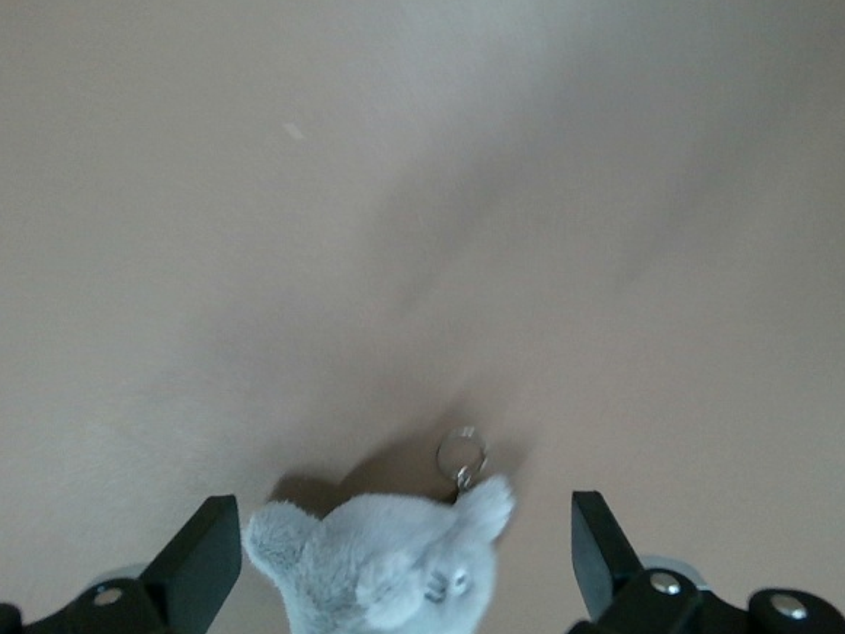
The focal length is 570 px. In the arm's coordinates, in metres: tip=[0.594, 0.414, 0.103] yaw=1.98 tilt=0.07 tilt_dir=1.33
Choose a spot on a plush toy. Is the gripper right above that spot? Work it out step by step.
Plush toy: at (390, 570)
Going straight down, the gripper lands at: (405, 391)
Offset right in the image ≈ -0.006 m
Offset up in the image ≈ -0.045 m
Image right, in the arm's axes = (cos(yaw), sin(yaw)) = (cos(1.98), sin(1.98)) = (-0.398, 0.917)
Image up, in the arm's axes = (-sin(yaw), cos(yaw)) = (-0.917, -0.398)
Move = offset right · image right + offset up · image up = -0.006 · (-0.398, 0.917) + (-0.045) · (-0.917, -0.398) = (0.044, 0.012) m
Goal = tip + move = (0.594, 0.414) + (0.044, 0.012) = (0.638, 0.426) m
Length of the move = √(0.044² + 0.012²) = 0.046 m
Lined up (within 0.02 m)? 0.046 ≥ 0.02, so no
